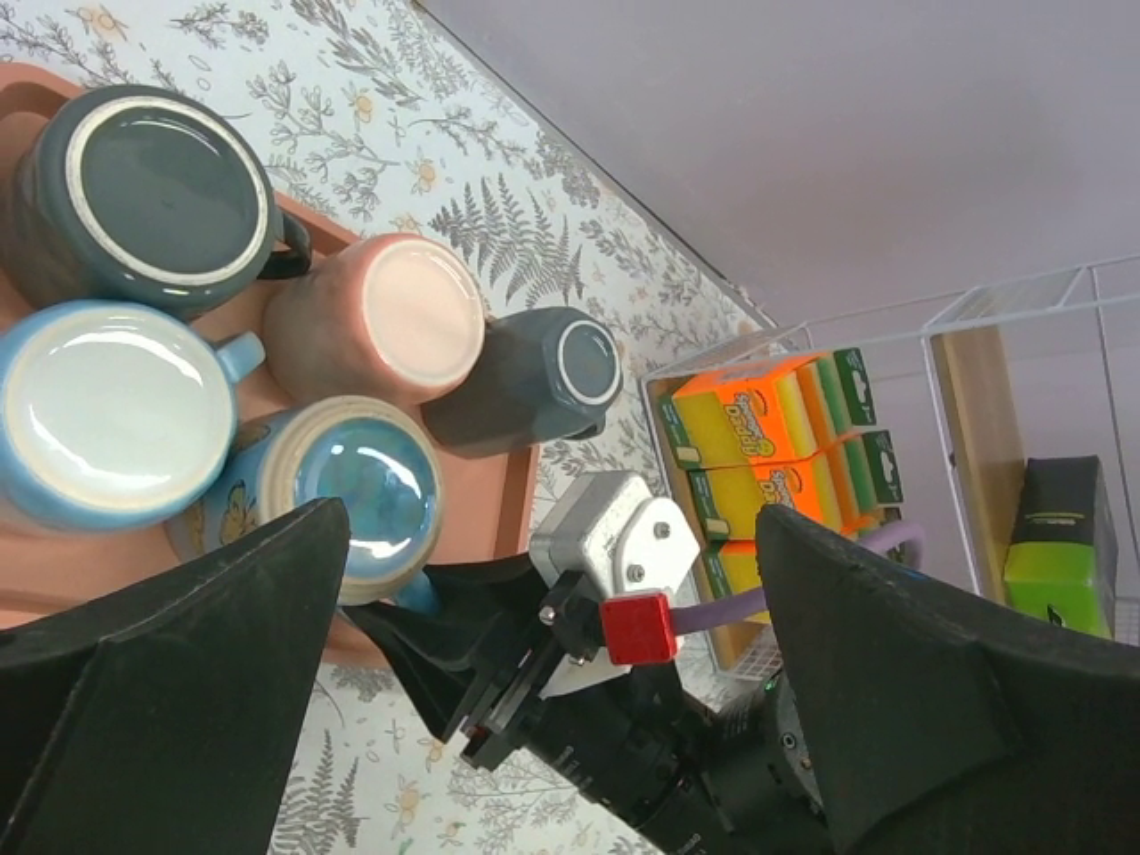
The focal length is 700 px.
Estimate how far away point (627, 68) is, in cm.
54.1
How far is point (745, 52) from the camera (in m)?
0.51
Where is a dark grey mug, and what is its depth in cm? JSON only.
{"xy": [544, 382], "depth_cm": 36.7}
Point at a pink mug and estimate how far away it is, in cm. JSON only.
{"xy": [385, 321], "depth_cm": 32.2}
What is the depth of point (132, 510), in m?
0.24
